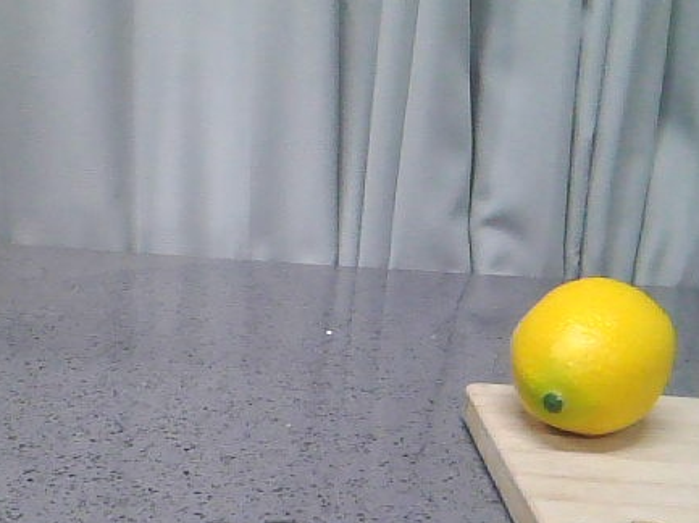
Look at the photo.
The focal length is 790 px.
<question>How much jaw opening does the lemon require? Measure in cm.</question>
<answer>6.7</answer>
